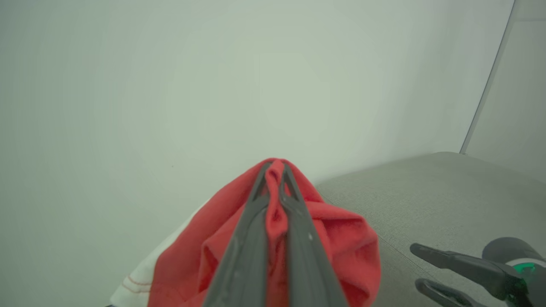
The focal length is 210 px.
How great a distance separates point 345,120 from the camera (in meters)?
0.70

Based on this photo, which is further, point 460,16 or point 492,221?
point 460,16

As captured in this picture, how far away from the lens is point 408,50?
0.71 metres

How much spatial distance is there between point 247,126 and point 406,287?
48.1 centimetres

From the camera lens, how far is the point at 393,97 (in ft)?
2.57

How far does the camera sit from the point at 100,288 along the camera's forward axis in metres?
0.48

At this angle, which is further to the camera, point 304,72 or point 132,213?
point 304,72

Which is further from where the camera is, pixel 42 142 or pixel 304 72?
pixel 304 72

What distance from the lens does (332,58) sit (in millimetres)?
572

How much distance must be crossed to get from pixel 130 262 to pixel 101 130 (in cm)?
34.2

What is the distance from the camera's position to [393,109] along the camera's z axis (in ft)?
2.67

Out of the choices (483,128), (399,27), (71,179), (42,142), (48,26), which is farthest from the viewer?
(483,128)

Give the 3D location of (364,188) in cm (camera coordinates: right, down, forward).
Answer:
(27.2, 11.8, 60.7)

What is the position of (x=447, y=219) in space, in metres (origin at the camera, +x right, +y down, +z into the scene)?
(0.429, 0.174, 0.492)

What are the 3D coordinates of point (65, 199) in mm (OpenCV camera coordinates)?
(-399, 98, 381)

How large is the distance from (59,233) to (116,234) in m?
0.10

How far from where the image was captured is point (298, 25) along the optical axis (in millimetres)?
484

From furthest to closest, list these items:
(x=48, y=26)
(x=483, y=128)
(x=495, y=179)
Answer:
(x=483, y=128), (x=495, y=179), (x=48, y=26)

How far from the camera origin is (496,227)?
0.48m

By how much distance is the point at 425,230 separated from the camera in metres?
0.46

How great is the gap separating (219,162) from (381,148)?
0.70 metres

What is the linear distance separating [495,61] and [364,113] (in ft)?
3.78

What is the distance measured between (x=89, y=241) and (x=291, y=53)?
623mm
